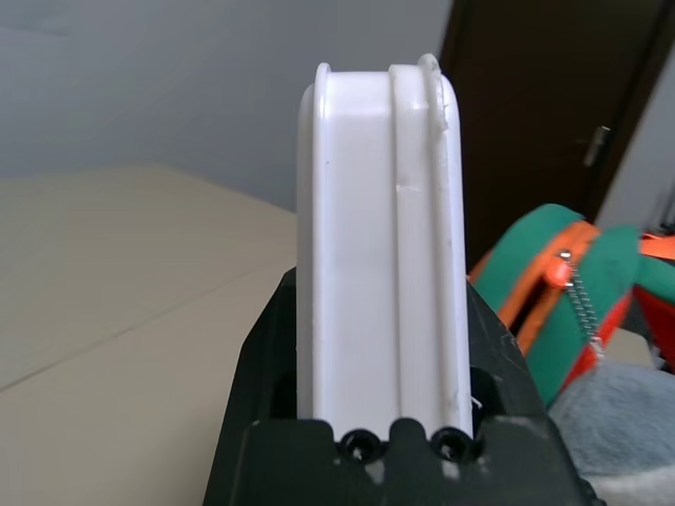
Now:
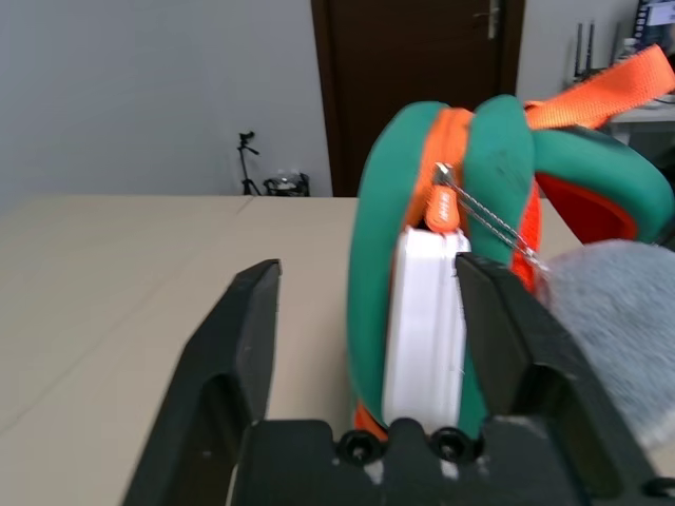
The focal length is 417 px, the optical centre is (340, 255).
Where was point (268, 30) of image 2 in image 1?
hidden
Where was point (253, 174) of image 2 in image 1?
hidden
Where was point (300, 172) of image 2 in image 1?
hidden
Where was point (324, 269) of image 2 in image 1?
hidden
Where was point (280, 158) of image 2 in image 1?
hidden
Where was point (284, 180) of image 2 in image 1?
hidden
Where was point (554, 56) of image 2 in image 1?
[643, 201]
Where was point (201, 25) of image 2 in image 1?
hidden
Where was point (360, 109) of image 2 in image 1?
hidden
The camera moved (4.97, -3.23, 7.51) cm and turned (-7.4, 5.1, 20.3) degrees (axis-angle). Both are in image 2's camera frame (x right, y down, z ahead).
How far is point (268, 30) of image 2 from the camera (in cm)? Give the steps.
Match in image 1: hidden, so can't triangulate
Depth by eye ~ 215.3 cm
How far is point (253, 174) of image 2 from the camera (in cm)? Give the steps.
Match in image 1: hidden, so can't triangulate
Depth by eye ~ 258.0 cm
